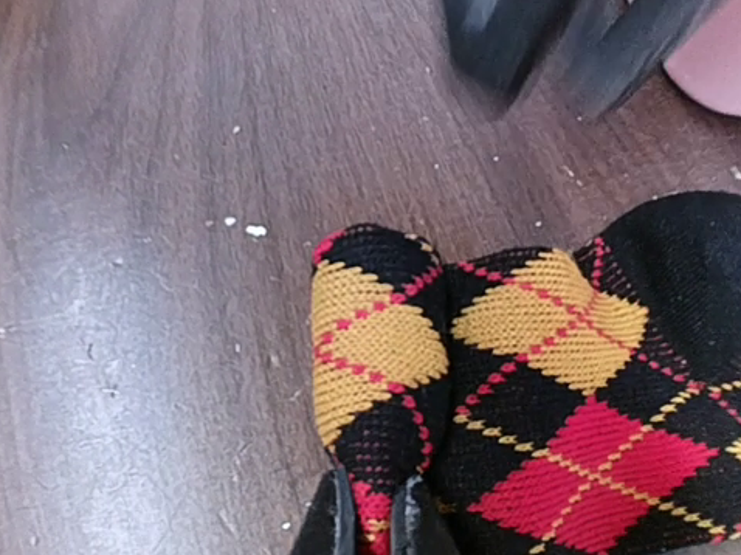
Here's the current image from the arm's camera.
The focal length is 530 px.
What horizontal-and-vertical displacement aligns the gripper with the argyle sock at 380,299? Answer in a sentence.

Translate 0.1 cm right and 3.4 cm up.

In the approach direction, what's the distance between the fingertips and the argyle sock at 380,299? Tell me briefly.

Approximately 1.8 cm.

